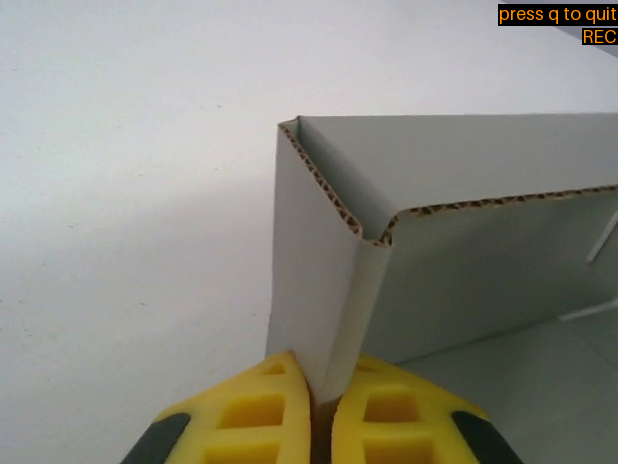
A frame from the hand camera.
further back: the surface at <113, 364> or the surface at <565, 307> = surface at <565, 307>
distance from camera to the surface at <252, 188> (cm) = 20
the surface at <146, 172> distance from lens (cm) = 19
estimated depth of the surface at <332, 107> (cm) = 28
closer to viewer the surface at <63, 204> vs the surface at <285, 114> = surface at <63, 204>
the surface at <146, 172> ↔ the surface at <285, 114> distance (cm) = 10
